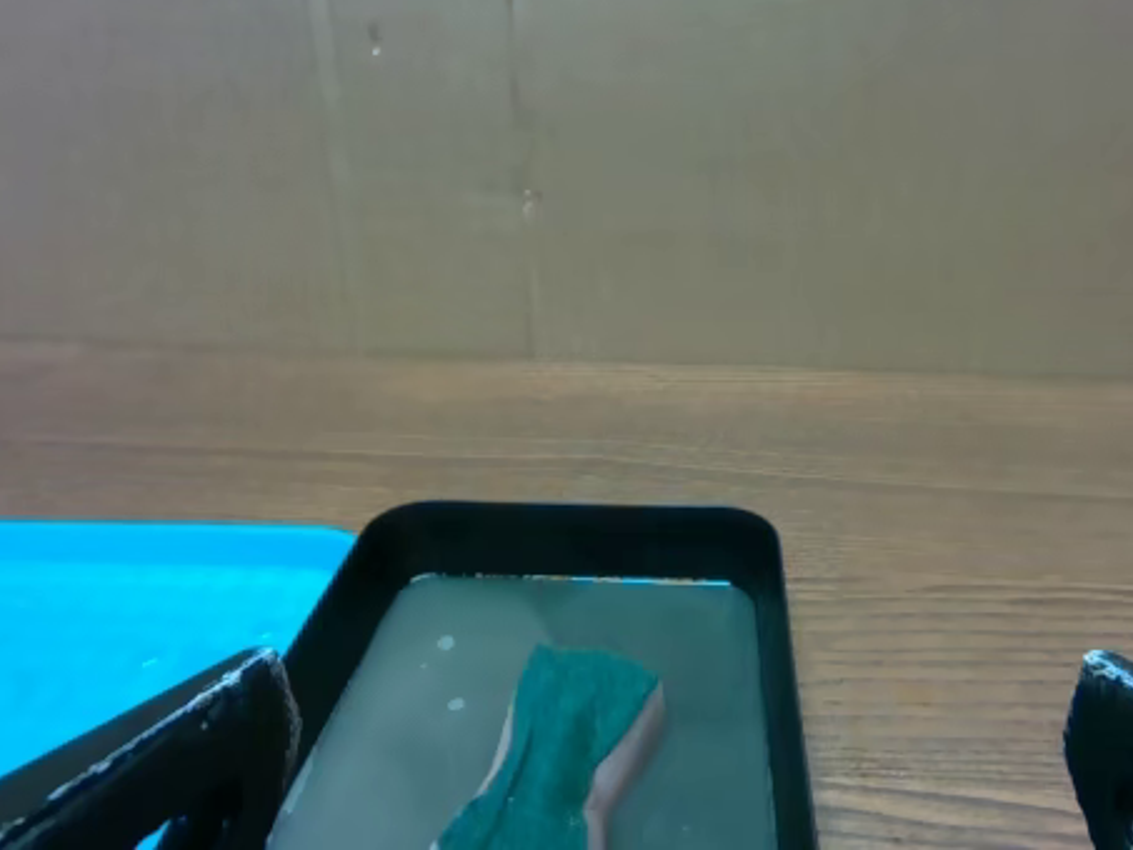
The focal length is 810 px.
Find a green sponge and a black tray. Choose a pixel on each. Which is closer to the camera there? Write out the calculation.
Green sponge: pixel (586, 708), depth ≈ 28.4 cm
Black tray: pixel (428, 538), depth ≈ 38.6 cm
Compare the depths: 28.4 < 38.6
Closer to the camera: green sponge
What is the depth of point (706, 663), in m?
0.342
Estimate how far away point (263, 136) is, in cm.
59.9
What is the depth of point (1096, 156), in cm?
54.7
